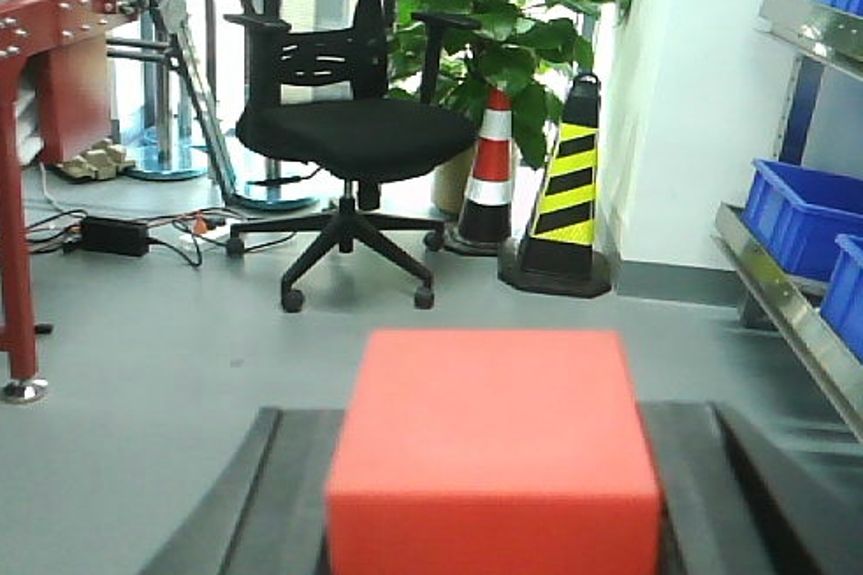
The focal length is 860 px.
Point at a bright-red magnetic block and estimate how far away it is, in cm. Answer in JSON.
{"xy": [493, 484], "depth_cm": 8.0}
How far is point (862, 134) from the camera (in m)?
2.299
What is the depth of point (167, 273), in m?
2.354
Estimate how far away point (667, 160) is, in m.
2.339
